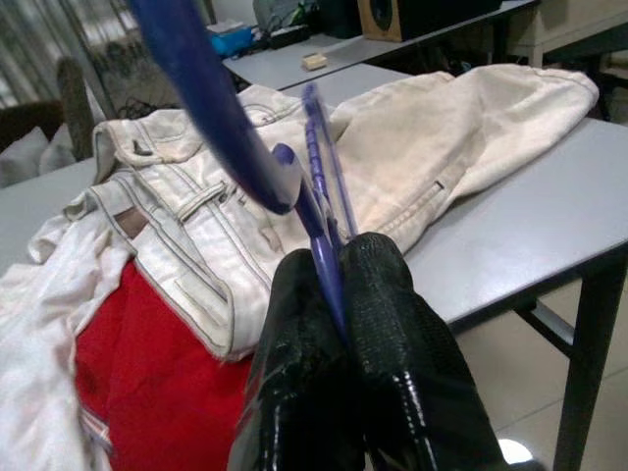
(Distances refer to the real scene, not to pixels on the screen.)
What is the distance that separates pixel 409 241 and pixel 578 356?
0.31 m

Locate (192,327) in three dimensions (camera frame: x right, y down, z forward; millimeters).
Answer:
(-77, 60, 247)

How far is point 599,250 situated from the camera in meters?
0.26

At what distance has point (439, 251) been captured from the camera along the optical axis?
0.929ft

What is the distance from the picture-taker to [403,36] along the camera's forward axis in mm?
886

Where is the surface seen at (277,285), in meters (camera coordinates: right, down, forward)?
(-0.008, 0.011, 0.078)

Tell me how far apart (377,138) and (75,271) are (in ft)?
0.91

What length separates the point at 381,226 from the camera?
0.29m

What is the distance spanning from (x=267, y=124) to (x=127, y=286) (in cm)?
20.9

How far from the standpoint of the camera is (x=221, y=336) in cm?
23.5

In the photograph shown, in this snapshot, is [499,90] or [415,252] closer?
[415,252]

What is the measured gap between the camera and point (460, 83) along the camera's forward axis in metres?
0.40

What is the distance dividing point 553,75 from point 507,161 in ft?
0.51

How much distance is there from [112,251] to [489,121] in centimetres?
37.3

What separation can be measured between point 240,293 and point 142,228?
169mm

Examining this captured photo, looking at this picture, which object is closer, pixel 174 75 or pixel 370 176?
pixel 174 75

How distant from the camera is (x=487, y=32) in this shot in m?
0.98

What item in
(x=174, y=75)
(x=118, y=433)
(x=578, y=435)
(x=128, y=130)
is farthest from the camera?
(x=578, y=435)

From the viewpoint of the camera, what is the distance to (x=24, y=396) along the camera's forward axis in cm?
22.8

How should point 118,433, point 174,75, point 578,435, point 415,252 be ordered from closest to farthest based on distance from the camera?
point 174,75 → point 118,433 → point 415,252 → point 578,435

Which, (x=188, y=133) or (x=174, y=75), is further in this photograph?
(x=188, y=133)

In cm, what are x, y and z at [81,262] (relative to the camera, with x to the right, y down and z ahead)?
(-19.2, 2.5, 32.4)

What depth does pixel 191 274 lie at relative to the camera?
28.6 centimetres
